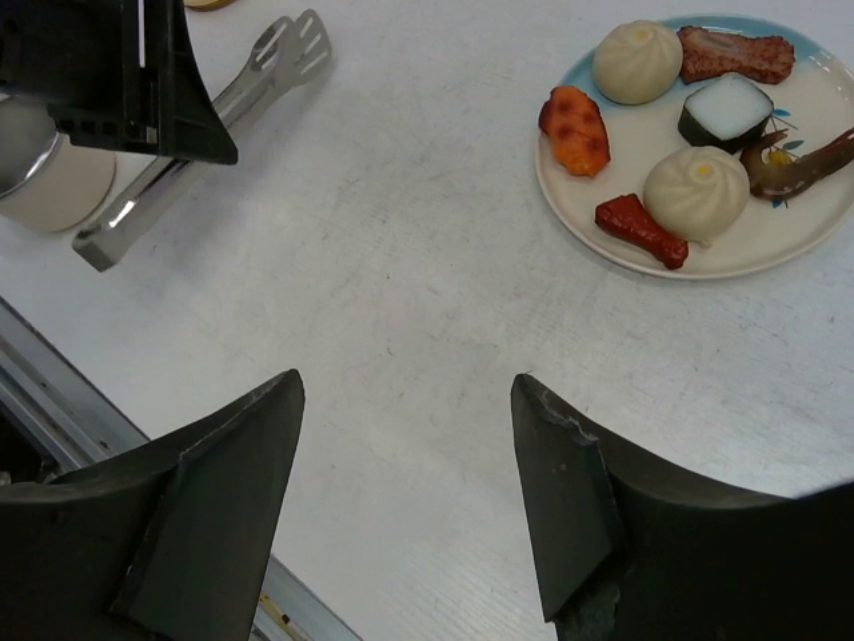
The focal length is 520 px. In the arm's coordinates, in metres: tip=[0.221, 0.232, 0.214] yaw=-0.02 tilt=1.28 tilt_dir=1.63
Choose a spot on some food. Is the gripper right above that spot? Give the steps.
Food: pixel (713, 54)
Where the gripper would land: (499, 469)
Gap right in the image ≈ 0.168 m
Gap up in the image ≈ 0.274 m
Image right, in the arm's axes = (cos(yaw), sin(yaw)) = (cos(-0.02), sin(-0.02)) = (1.000, -0.020)
Image up, in the arm's axes = (-sin(yaw), cos(yaw)) = (0.020, 1.000)
Move = gap right × image right + gap up × image up = 0.168 × (1.000, -0.020) + 0.274 × (0.020, 1.000) = (0.173, 0.271) m
Goal = tip + move = (0.221, 0.232) + (0.173, 0.271) = (0.394, 0.503) m
Distance to move = √(0.173² + 0.271²) = 0.322 m
Lined up (within 0.02 m)? 0.322 ≥ 0.02, so no
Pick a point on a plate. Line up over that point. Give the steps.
Plate: pixel (771, 233)
Where the gripper would land: (499, 469)
Gap right in the image ≈ 0.178 m
Gap up in the image ≈ 0.136 m
Image right, in the arm's axes = (cos(yaw), sin(yaw)) = (cos(-0.02), sin(-0.02)) = (1.000, -0.020)
Image up, in the arm's axes = (-sin(yaw), cos(yaw)) = (0.020, 1.000)
Move = gap right × image right + gap up × image up = 0.178 × (1.000, -0.020) + 0.136 × (0.020, 1.000) = (0.181, 0.132) m
Goal = tip + move = (0.221, 0.232) + (0.181, 0.132) = (0.402, 0.364) m
Distance to move = √(0.181² + 0.132²) = 0.224 m
Lined up before moving (within 0.02 m)? 0.224 ≥ 0.02, so no
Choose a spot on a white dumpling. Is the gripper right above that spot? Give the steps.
White dumpling: pixel (638, 56)
Where the gripper would land: (499, 469)
Gap right in the image ≈ 0.114 m
Gap up in the image ≈ 0.260 m
Image right, in the arm's axes = (cos(yaw), sin(yaw)) = (cos(-0.02), sin(-0.02)) = (1.000, -0.020)
Image up, in the arm's axes = (-sin(yaw), cos(yaw)) = (0.020, 1.000)
Move = gap right × image right + gap up × image up = 0.114 × (1.000, -0.020) + 0.260 × (0.020, 1.000) = (0.119, 0.258) m
Goal = tip + move = (0.221, 0.232) + (0.119, 0.258) = (0.340, 0.490) m
Distance to move = √(0.119² + 0.258²) = 0.284 m
Lined up (within 0.02 m)? 0.284 ≥ 0.02, so no
